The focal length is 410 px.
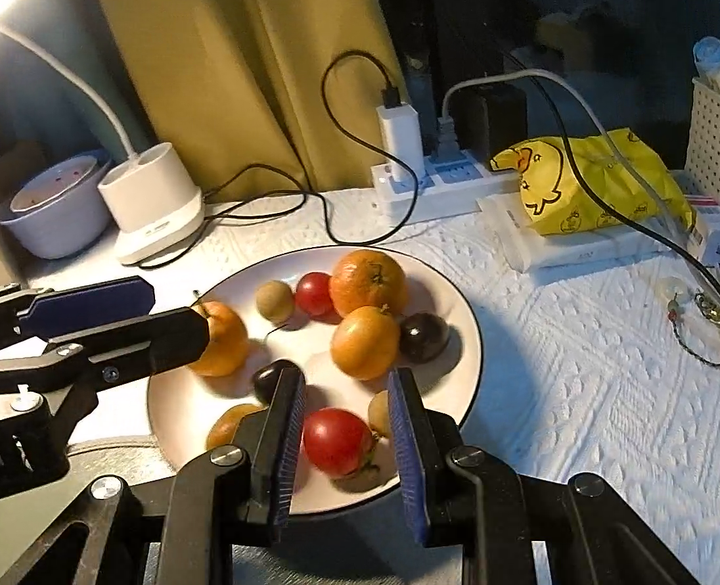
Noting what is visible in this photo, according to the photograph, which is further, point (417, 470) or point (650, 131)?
point (650, 131)

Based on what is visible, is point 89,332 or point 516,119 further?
point 516,119

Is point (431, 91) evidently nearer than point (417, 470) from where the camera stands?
No

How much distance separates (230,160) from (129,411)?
27.0cm

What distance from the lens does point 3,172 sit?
1.127 ft

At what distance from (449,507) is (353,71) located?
31.9 centimetres

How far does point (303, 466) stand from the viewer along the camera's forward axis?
177 millimetres

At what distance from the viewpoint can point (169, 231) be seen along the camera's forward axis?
346 millimetres

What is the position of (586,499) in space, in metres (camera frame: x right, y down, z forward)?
(0.044, 0.041, 0.063)

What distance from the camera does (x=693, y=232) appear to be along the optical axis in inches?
8.93

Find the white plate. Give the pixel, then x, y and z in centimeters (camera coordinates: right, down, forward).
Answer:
(466, 317), at (5.5, 1.3, 20.5)

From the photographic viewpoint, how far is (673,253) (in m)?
0.238

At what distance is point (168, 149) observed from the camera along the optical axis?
0.350 meters

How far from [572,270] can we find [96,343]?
10.58 inches

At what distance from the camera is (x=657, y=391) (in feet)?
0.560

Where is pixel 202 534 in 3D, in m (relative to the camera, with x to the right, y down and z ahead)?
(-0.026, 0.042, 0.056)

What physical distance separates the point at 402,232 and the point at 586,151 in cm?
15.5

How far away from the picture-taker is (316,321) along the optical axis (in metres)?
0.249

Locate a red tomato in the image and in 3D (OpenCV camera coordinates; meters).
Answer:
[337,441], at (-0.009, 0.061, 0.158)
